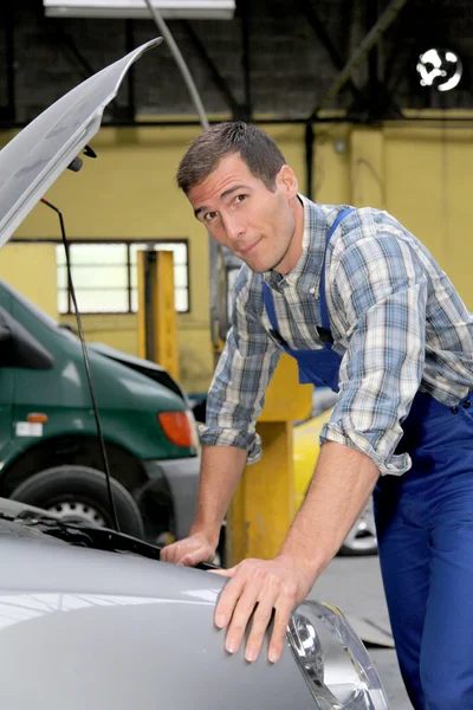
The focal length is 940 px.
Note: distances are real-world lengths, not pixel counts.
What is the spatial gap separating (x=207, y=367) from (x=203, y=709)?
1222cm

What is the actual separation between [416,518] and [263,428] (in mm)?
1936

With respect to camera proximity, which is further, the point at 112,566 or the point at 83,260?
the point at 83,260

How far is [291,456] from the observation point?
12.9ft

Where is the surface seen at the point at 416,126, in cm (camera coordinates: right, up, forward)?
(263, 334, 1373)

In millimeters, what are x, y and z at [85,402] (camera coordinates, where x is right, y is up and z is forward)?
(-800, -254, 5000)

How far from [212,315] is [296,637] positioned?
3818mm

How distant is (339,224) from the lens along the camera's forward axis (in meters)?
1.93

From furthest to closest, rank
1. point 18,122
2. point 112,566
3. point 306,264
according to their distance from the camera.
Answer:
point 18,122, point 306,264, point 112,566

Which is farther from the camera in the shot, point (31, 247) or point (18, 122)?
point (18, 122)

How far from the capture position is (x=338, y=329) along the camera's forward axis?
1.99m

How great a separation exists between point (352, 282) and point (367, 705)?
756 millimetres

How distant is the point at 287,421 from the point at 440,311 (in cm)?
197

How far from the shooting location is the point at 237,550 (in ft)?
13.1

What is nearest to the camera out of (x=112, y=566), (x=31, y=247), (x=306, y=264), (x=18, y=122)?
(x=112, y=566)

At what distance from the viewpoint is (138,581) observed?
1.33 meters

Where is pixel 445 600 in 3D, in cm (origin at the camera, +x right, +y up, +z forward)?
(39, -46, 176)

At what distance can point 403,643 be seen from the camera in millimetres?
2121

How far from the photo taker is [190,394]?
13117 mm

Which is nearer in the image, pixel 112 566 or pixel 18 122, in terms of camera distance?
pixel 112 566

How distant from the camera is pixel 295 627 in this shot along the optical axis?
4.64 ft

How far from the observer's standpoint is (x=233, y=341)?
2314 millimetres

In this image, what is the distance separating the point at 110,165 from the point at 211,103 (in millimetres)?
1708
